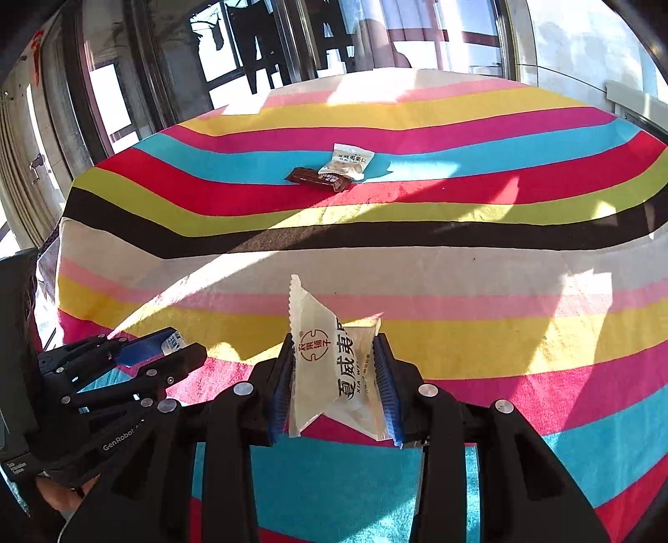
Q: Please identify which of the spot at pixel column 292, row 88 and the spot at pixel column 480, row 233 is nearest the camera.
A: The spot at pixel column 480, row 233
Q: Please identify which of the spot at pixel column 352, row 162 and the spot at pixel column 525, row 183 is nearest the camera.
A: The spot at pixel column 525, row 183
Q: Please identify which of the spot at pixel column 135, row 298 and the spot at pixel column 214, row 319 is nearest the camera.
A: The spot at pixel column 214, row 319
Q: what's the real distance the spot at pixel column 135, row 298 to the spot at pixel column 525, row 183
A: 53.2 centimeters
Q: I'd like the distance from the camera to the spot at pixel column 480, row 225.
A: 23.4 centimeters
